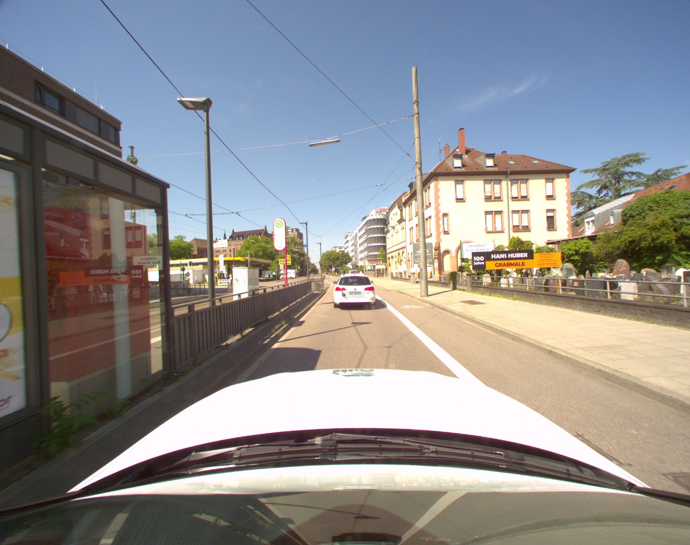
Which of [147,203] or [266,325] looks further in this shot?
[266,325]

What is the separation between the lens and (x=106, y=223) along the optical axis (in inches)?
105

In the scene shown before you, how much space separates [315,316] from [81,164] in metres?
6.89

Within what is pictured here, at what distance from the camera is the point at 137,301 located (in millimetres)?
3033

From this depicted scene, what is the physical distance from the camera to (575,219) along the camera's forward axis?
6098cm

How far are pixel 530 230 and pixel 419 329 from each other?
1137 inches

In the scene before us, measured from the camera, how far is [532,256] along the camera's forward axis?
48.4 ft

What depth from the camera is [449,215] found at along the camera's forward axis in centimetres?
2677

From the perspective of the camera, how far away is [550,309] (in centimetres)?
780

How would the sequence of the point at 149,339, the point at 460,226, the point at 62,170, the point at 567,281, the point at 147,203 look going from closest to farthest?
1. the point at 62,170
2. the point at 149,339
3. the point at 147,203
4. the point at 567,281
5. the point at 460,226

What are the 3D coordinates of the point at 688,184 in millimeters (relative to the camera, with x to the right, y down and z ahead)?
(36188, -9142, 27561)

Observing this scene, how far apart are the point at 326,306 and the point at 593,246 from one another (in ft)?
56.1

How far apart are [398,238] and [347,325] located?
129ft

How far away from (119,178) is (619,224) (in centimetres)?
2207

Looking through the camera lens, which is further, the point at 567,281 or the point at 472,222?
the point at 472,222

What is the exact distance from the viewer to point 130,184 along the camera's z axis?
9.57 ft

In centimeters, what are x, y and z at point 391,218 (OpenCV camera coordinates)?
(797, -988, 4919)

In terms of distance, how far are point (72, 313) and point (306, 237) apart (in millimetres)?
14710

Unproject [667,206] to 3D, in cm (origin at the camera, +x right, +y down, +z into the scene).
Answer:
(1680, -335, 1365)

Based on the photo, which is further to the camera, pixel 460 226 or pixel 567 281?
pixel 460 226

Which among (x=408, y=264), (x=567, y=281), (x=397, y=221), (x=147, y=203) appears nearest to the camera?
(x=147, y=203)

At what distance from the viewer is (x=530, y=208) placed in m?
28.3

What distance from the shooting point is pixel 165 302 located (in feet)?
11.3
